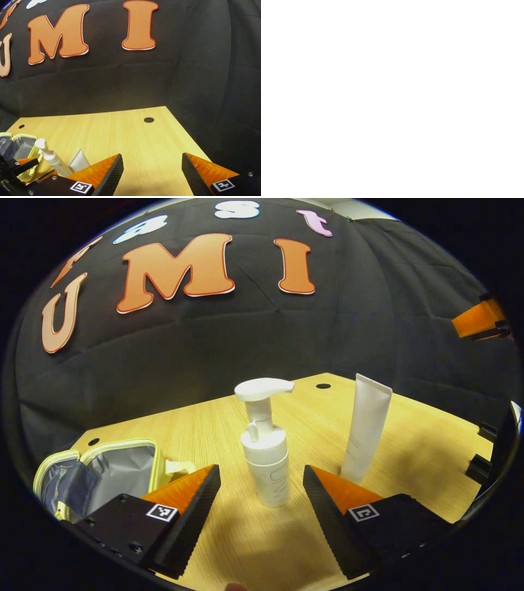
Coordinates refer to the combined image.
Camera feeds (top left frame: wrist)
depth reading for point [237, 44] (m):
0.407
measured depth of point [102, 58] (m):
0.574
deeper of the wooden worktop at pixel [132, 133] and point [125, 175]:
wooden worktop at pixel [132, 133]
